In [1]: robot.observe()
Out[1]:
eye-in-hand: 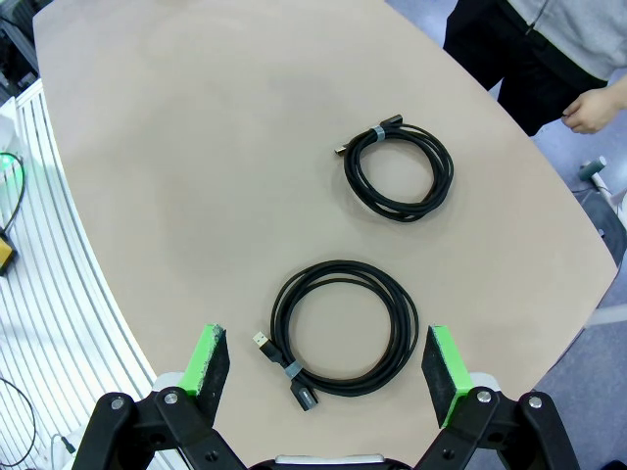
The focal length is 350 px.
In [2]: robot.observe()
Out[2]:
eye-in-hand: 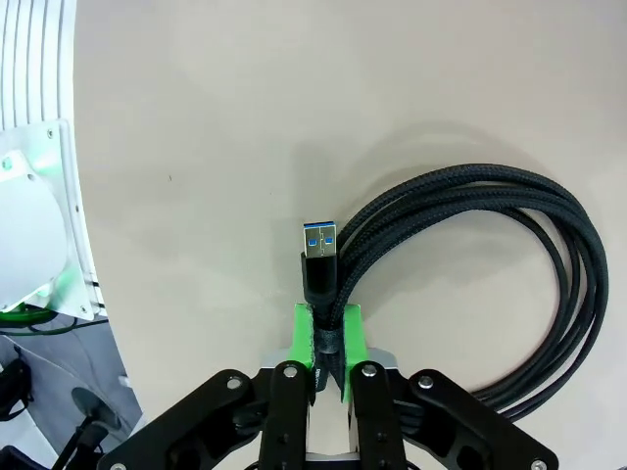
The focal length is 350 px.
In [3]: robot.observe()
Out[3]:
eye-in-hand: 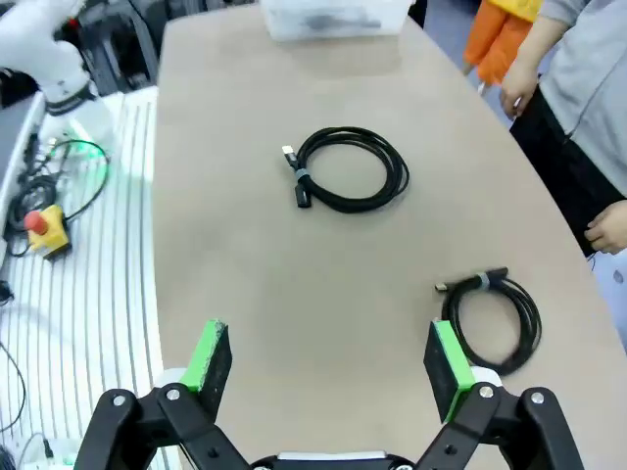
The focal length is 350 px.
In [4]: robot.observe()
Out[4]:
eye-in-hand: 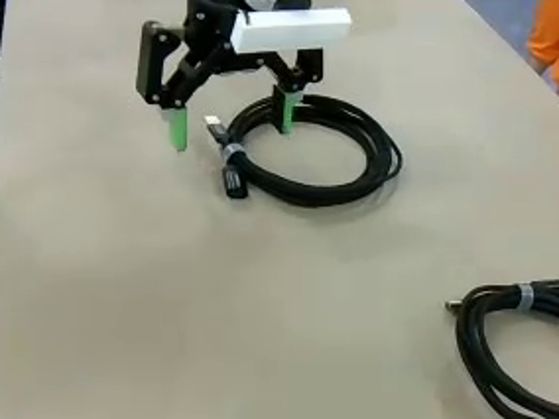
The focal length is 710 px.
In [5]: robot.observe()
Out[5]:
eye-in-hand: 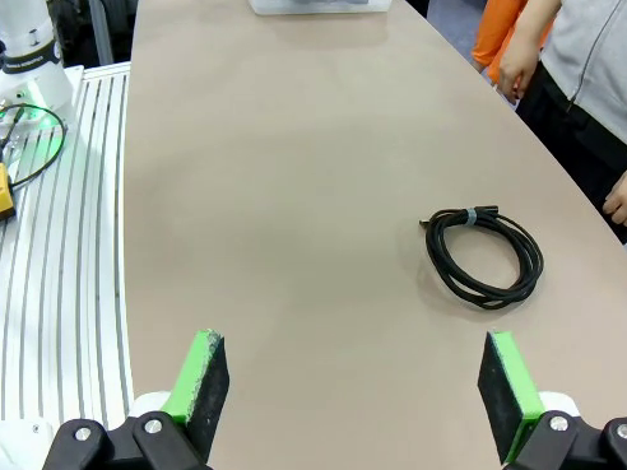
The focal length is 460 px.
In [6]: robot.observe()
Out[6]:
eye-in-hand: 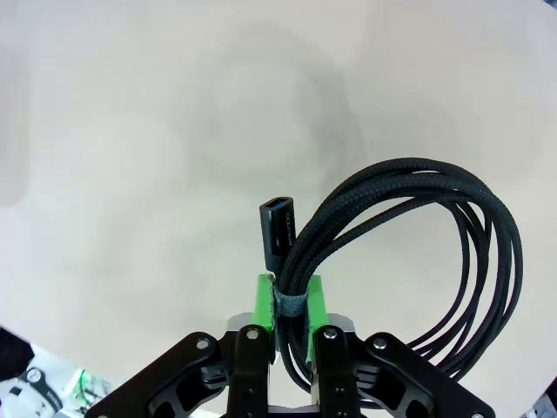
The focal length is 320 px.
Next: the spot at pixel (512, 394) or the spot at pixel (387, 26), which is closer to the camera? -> The spot at pixel (387, 26)
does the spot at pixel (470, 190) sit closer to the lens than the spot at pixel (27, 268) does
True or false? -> True
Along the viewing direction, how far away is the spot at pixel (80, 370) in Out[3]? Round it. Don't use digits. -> Forty-eight centimetres
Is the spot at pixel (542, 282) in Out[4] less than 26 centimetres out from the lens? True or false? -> False
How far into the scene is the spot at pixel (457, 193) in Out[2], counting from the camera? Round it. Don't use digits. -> Thirteen centimetres
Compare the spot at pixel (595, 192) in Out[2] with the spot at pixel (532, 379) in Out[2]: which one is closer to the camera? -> The spot at pixel (595, 192) in Out[2]
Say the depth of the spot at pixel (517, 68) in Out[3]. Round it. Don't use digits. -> Sixty-six centimetres
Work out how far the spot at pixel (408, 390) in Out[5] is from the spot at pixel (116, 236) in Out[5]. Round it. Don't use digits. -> Forty-nine centimetres
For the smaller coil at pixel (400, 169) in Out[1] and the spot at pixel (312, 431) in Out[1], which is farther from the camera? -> The smaller coil at pixel (400, 169) in Out[1]
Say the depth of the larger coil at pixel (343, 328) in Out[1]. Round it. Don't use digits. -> Thirty-eight centimetres
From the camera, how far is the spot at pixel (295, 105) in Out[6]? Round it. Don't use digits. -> Twenty-four centimetres
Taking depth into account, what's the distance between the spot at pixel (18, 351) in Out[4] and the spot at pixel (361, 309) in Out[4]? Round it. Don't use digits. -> Twenty-four centimetres
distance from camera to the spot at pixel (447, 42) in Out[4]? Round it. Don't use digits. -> Eighty-three centimetres
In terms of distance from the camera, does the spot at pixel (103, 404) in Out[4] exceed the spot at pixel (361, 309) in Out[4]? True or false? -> False
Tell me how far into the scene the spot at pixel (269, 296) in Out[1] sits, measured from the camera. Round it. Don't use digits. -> Thirty-nine centimetres
